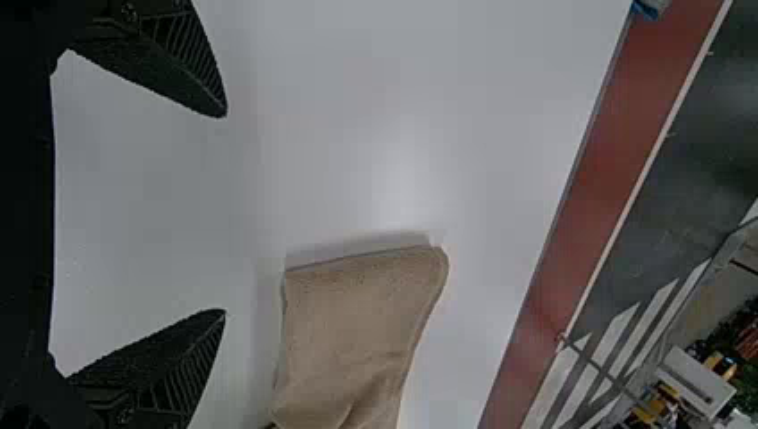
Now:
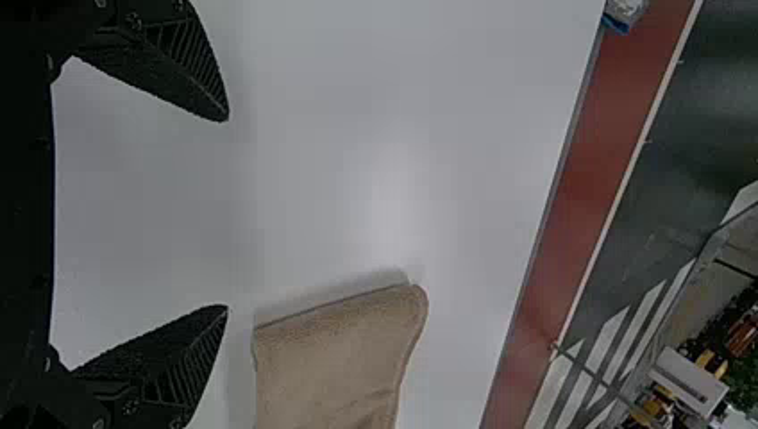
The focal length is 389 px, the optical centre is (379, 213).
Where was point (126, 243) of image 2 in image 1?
[174, 174]
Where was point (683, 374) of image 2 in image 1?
[690, 374]
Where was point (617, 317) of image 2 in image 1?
[627, 312]
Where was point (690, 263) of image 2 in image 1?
[705, 263]
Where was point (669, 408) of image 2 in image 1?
[673, 407]
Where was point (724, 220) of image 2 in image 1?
[744, 221]
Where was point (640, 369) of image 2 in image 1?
[647, 366]
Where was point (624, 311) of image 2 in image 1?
[634, 308]
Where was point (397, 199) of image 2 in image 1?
[425, 156]
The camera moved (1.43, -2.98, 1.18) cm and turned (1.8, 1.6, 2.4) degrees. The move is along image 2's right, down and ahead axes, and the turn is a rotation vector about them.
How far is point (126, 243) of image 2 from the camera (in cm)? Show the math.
Same point in image 1: (174, 174)
Lens distortion: small
Corrected for the turn = (174, 174) rotated by (-1.8, -1.6, -2.4) degrees = (159, 195)
Parallax in y = 195 - 243 = -48 px
Pixels from centre = 195 - 213 = -18 px
Depth = (focal length × move down - pixels from centre × move ahead) / parallax = (389 × (-2.98) - (-18) × 1.18) / (-48) = (-1159.22 - (-21.24)) / (-48) = -1137.98 / (-48) = 23.7 cm
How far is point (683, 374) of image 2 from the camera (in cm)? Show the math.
Same point in image 1: (690, 374)
Lens distortion: small
Corrected for the turn = (690, 374) rotated by (-1.8, -1.6, -2.4) degrees = (683, 372)
Parallax in y = 372 - 374 = -2 px, too small to triangulate
Estimated depth ≈ 601.9 cm
